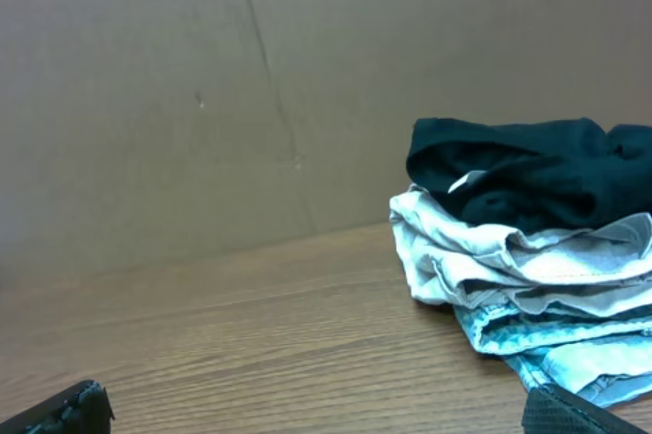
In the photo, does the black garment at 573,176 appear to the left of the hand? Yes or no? No.
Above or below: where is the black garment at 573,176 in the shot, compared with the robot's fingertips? Above.
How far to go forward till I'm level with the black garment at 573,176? Approx. 0.224 m.
